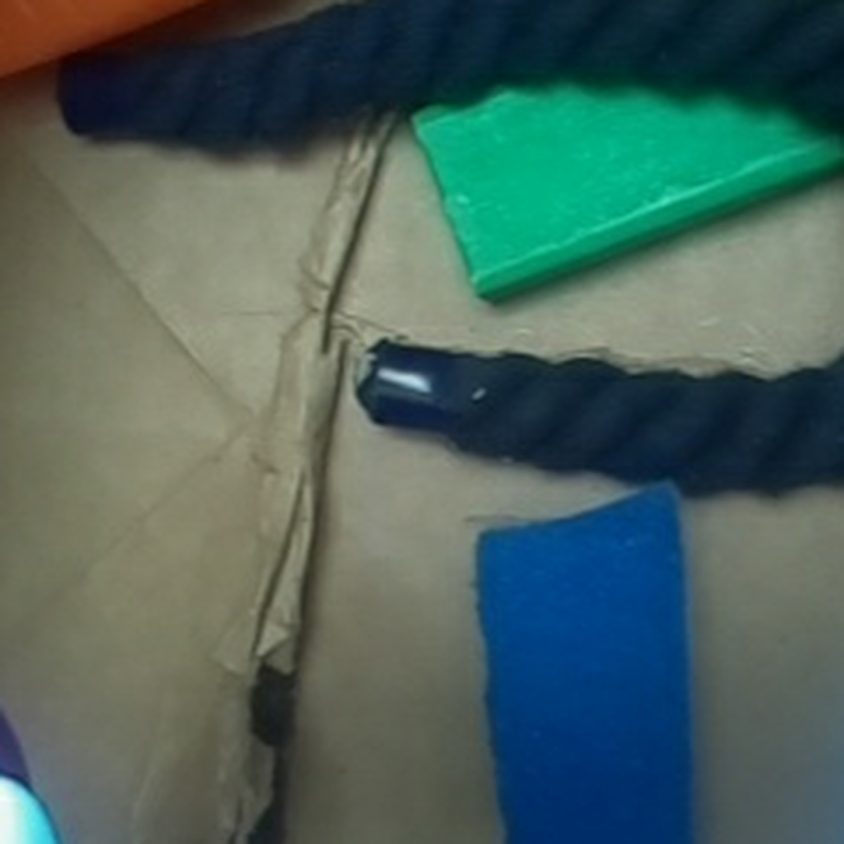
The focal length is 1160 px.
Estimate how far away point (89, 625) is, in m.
0.188
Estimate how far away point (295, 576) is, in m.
0.178
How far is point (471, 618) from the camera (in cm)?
17.8
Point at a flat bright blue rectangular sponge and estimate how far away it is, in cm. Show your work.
Position in the image: (590, 754)
Edge pixels: (496, 760), (691, 747)
Size in pixels = sqrt((691 - 496)^2 + (760 - 747)^2) = 195 px
Real size ≈ 2.7 cm
Depth = focal length * real size / size in pixels = 1160 * 2.7 / 195 = 16.1 cm
